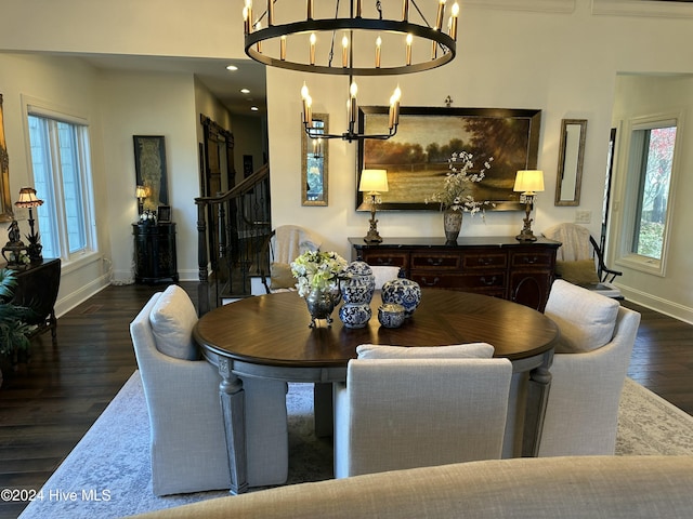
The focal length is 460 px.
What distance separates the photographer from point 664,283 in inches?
212

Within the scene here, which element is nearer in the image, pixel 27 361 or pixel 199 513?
pixel 199 513

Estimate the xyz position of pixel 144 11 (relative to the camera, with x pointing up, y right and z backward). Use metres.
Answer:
(2.19, -1.78, -4.09)

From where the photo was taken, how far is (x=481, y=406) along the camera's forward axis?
162 cm

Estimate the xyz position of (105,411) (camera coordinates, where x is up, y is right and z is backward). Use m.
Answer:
(-0.98, -1.56, -3.00)

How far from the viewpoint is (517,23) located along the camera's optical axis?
450cm

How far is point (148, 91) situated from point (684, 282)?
23.0 feet

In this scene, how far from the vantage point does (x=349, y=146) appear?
4492 millimetres

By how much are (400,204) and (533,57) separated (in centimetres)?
195

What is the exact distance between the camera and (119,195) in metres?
6.48

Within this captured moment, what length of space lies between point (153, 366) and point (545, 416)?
1786 millimetres

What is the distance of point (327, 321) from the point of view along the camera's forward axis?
230cm

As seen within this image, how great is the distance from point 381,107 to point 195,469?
3439mm

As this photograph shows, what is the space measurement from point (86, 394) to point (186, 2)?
132 inches

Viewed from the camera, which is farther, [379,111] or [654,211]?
[654,211]

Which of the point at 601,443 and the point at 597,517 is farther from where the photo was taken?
the point at 601,443

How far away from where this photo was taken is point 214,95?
8047 mm

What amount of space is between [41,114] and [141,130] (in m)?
1.56

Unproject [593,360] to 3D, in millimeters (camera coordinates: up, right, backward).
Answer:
(-462, 1129, -2117)

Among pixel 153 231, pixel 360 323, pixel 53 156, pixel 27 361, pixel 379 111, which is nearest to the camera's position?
pixel 360 323

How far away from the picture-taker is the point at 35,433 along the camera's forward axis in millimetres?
2756

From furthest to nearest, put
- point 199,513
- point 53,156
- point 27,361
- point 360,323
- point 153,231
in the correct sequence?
point 153,231
point 53,156
point 27,361
point 360,323
point 199,513

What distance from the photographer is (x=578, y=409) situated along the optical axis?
2170 millimetres
